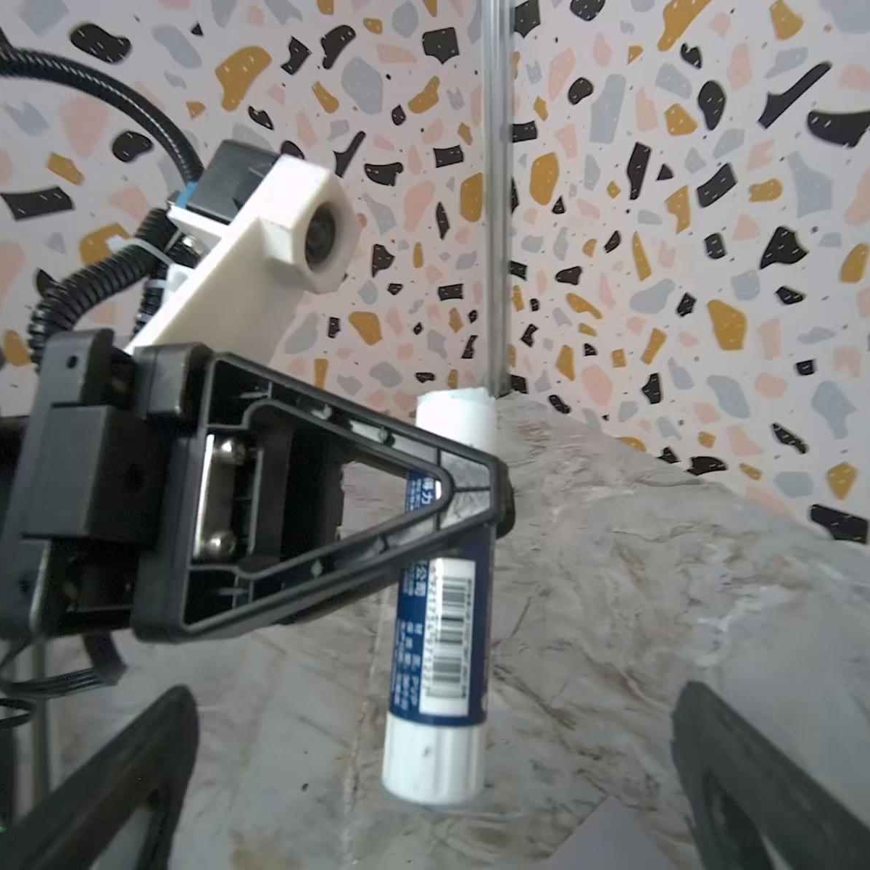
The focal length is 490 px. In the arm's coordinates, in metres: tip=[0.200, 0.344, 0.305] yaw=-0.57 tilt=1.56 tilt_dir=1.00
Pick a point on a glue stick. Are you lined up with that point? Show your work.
Glue stick: pixel (436, 723)
Spot straight below the gripper: (442, 794)
Error right in the picture ≈ 0.000 m
Error up in the picture ≈ 0.009 m
Picture right, in the arm's axes = (cos(yaw), sin(yaw)) = (cos(-0.57), sin(-0.57)) = (0.842, -0.540)
Picture up, in the arm's axes = (-sin(yaw), cos(yaw)) = (0.540, 0.842)
Move = error right × picture right + error up × picture up = 0.000 × (0.842, -0.540) + 0.009 × (0.540, 0.842) = (0.005, 0.008) m
Target = tip + move = (0.200, 0.344) + (0.005, 0.008) = (0.205, 0.352) m
Length of the move = √(0.005² + 0.008²) = 0.009 m
Lined up (within 0.02 m)? 0.009 < 0.02, so yes
